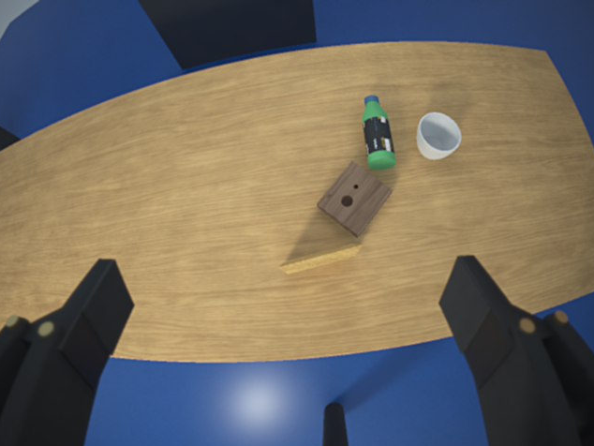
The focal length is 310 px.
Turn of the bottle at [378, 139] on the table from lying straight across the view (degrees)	89
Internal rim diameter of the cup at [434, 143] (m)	0.077
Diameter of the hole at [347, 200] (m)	0.021
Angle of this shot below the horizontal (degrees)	75
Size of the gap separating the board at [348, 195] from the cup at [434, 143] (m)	0.096
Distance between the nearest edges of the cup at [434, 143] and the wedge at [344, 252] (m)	0.214
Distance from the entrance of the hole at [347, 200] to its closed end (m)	0.017
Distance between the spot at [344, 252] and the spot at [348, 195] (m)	0.129
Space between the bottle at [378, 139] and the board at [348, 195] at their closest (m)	0.010
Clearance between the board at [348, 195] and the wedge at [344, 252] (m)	0.014
